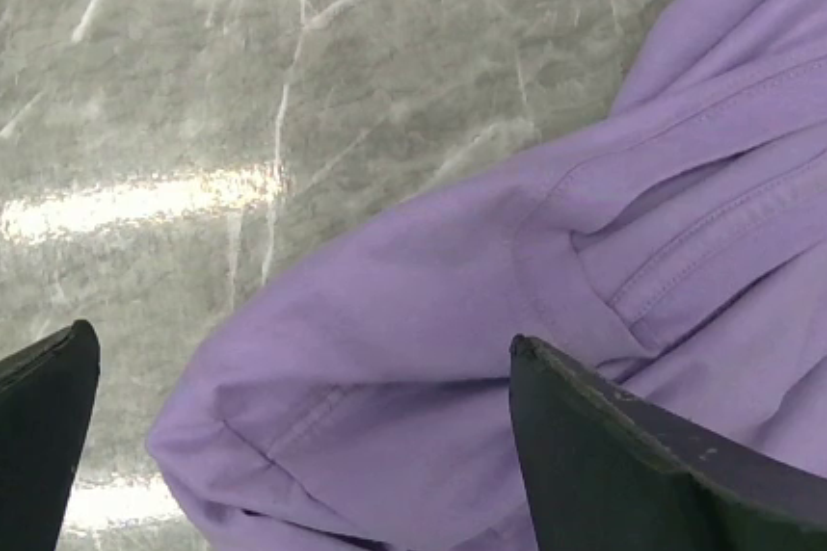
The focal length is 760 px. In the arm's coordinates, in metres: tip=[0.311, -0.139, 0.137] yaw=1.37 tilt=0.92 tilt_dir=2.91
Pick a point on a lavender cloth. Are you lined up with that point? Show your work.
Lavender cloth: pixel (694, 243)
Spot straight below the gripper: (302, 324)
Offset right in the picture ≈ 0.126 m
Offset up in the picture ≈ 0.028 m
Picture right, in the arm's axes = (cos(yaw), sin(yaw)) = (cos(1.37), sin(1.37)) = (0.199, 0.980)
Picture up, in the arm's axes = (-sin(yaw), cos(yaw)) = (-0.980, 0.199)
Move = offset right * picture right + offset up * picture up = 0.126 * (0.199, 0.980) + 0.028 * (-0.980, 0.199) = (-0.002, 0.129) m
New position = tip + move = (0.311, -0.139) + (-0.002, 0.129) = (0.309, -0.010) m
Length of the move = sqrt((-0.002)^2 + 0.129^2) = 0.129 m
Lined up (within 0.02 m)? 0.129 >= 0.02, so no
